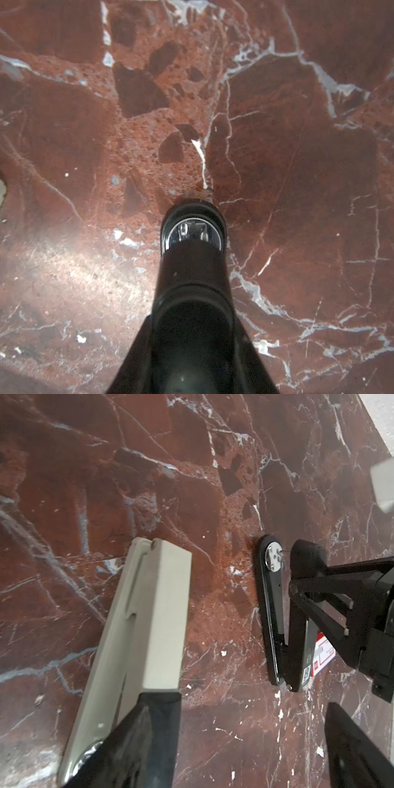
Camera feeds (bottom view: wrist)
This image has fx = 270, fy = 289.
- Tell me how far the end effector's fingertips are from the staples near (323, 656).
- around 30.5 centimetres
- To grab the grey stapler near (141, 626), do I steer left or right?
- left
- For this image, determine the depth of the grey stapler near (141, 626).
- around 15.0 centimetres
